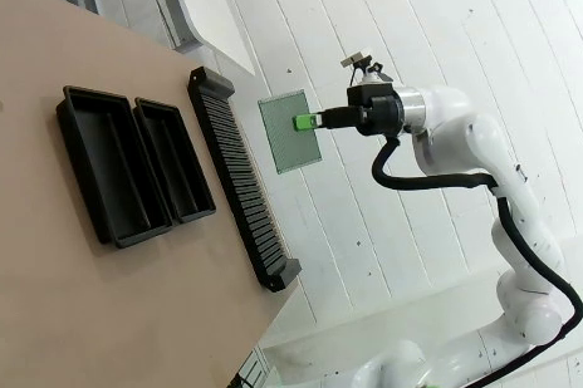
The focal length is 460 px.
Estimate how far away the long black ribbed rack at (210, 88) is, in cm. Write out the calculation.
True size ~ 47.5 cm
Edge pixels: (202, 67), (284, 288)
Size in pixels = sqrt((284 - 202)**2 + (288 - 67)**2) = 236 px
Distance = focal length * true size / size in pixels = 460 * 47.5 / 236 = 92.6 cm
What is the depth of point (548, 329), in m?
0.813
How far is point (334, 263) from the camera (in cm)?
211.0
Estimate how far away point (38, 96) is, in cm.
40.3
